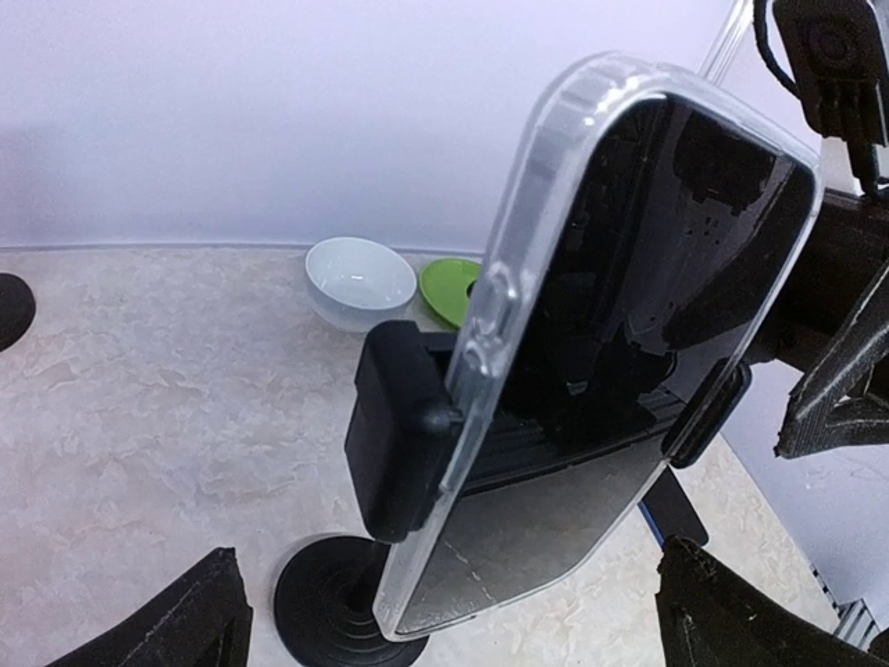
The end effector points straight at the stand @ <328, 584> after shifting 3.3 in to the left and 8.0 in down.
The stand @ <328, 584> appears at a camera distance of 12.1 in.
